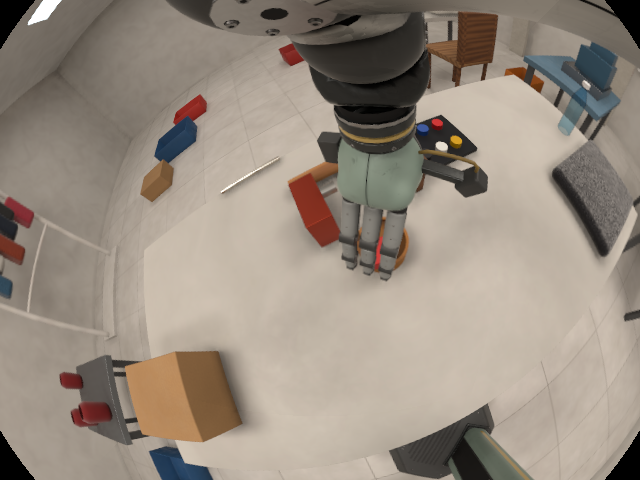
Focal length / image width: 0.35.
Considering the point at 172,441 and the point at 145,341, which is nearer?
the point at 172,441

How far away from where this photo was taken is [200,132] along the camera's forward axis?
8.500 feet

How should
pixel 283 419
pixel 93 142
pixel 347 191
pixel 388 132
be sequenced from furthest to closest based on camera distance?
pixel 93 142
pixel 283 419
pixel 347 191
pixel 388 132

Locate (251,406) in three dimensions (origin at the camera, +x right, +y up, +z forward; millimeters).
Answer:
(-176, -428, 447)

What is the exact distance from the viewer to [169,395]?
1.145ft

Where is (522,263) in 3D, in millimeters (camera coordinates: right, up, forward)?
(494, -57, 388)

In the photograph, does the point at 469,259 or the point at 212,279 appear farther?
the point at 212,279

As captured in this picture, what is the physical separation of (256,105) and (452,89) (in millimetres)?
2438

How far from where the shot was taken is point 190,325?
585 millimetres

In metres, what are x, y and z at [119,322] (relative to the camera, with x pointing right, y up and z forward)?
(-2.404, -0.989, 1.796)

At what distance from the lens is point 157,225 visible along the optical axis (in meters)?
2.098

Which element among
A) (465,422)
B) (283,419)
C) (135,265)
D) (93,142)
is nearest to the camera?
(283,419)

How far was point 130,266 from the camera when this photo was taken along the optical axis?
2.041 meters

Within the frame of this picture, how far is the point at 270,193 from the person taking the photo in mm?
675

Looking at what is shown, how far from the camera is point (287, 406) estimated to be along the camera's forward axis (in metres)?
0.429

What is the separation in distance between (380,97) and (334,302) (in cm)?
44.8

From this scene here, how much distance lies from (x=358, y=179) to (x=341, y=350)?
1.337 ft

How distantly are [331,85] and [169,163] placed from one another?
3.401 metres

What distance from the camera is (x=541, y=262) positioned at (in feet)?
1.206

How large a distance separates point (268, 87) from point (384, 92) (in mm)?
3215

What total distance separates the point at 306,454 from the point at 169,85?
6.427 m

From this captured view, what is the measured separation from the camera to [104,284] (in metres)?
2.093

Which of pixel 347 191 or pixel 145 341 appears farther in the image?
pixel 145 341
